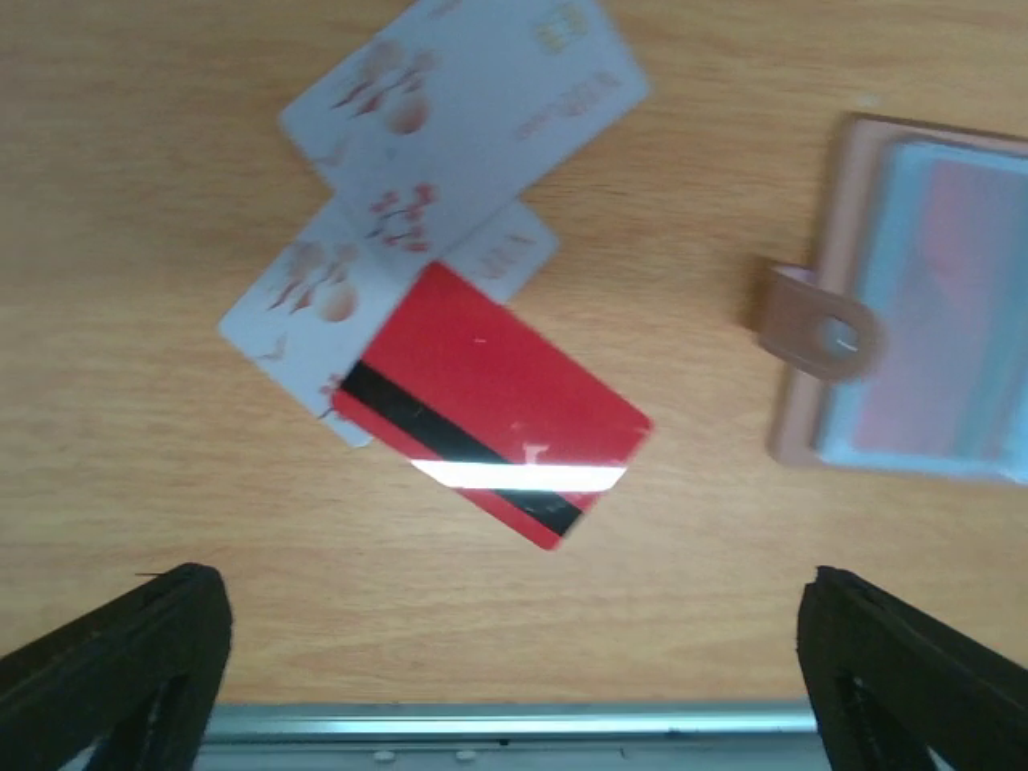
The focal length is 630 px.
Q: the red credit card, width
Answer in m.
A: 0.053
Q: What's the distance from my viewpoint to the red credit card, in m?
A: 0.187
Q: I'd like the real length of the red credit card, please. Answer in m.
A: 0.085
Q: Estimate how far from the lens the card holder located at (x=901, y=338) is. Answer in m.
A: 0.186
